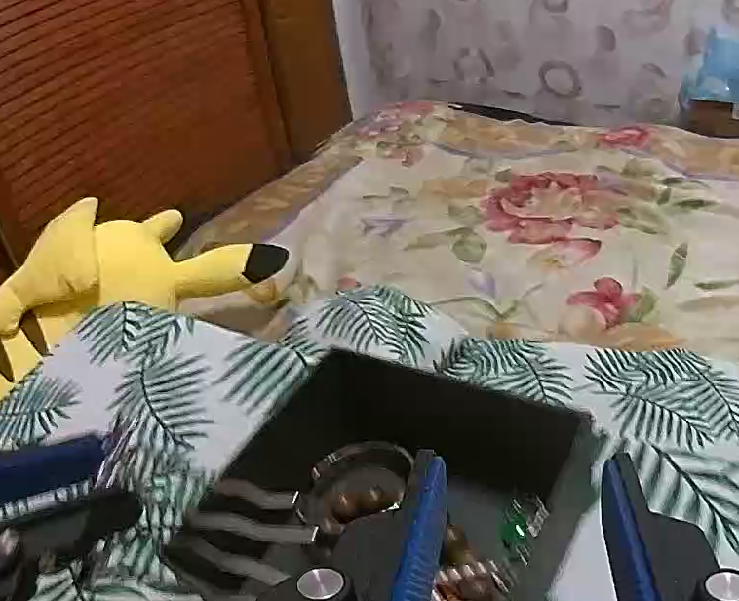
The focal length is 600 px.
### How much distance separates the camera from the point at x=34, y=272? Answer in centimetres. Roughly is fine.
70 cm

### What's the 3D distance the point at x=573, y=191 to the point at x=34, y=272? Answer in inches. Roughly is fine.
36 in

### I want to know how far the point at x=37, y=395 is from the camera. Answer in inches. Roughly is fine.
16 in

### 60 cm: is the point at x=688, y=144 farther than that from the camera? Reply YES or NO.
YES

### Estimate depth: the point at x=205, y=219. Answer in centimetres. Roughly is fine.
115 cm

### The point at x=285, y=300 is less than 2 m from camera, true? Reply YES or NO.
YES

